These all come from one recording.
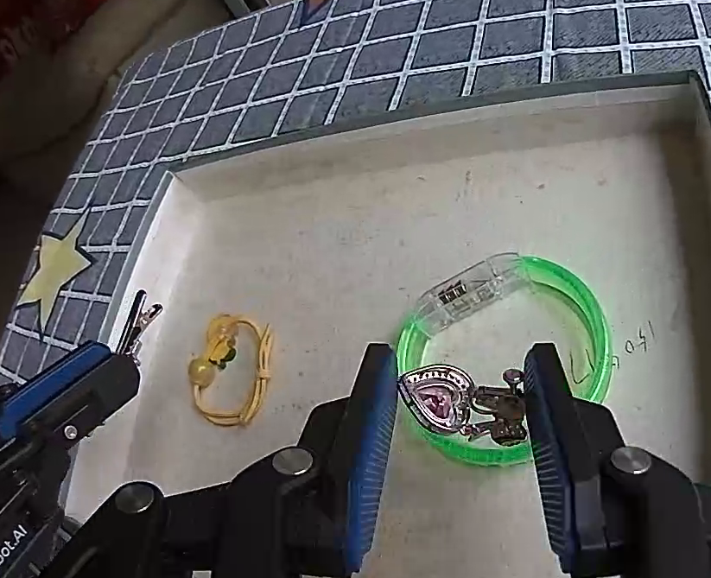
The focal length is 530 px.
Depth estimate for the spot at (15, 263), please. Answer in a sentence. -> The spot at (15, 263) lies at roughly 172.3 cm from the camera.
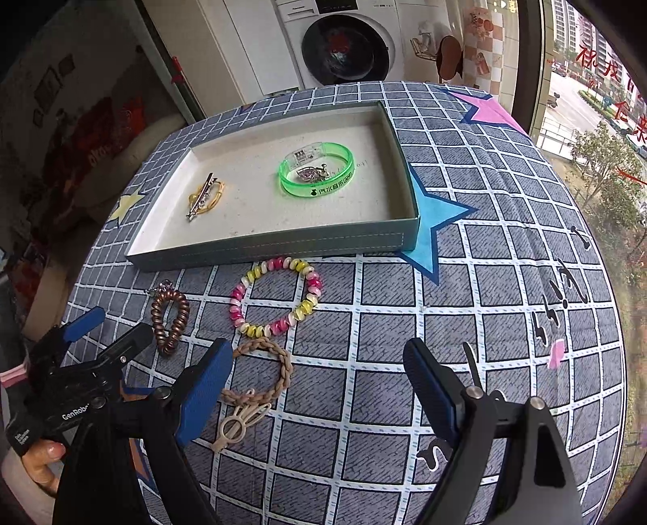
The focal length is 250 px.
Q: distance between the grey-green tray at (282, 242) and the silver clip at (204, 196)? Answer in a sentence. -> Going straight from the grey-green tray at (282, 242) to the silver clip at (204, 196) covers 15.5 cm.
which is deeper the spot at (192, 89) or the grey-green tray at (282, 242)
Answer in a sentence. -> Out of the spot at (192, 89) and the grey-green tray at (282, 242), the one further from the camera is the spot at (192, 89).
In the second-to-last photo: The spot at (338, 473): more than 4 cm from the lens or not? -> Yes
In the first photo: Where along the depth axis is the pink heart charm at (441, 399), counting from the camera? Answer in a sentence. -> The pink heart charm at (441, 399) lies at roughly 13.3 cm from the camera.
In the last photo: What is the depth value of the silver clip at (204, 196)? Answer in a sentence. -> The estimated depth of the silver clip at (204, 196) from the camera is 26.4 cm.
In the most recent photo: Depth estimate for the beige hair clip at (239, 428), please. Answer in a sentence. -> Relative to the camera, the beige hair clip at (239, 428) sits at a depth of 14.0 cm.
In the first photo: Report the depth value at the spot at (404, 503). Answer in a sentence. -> The camera is separated from the spot at (404, 503) by 18.2 cm.
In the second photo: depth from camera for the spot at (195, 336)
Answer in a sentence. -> From the lens, the spot at (195, 336) is about 18.5 cm away.
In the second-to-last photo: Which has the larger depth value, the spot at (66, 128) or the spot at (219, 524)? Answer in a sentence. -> Between the spot at (66, 128) and the spot at (219, 524), the one lying at greater depth is the spot at (66, 128).
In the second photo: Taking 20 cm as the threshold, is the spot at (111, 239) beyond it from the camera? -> Yes
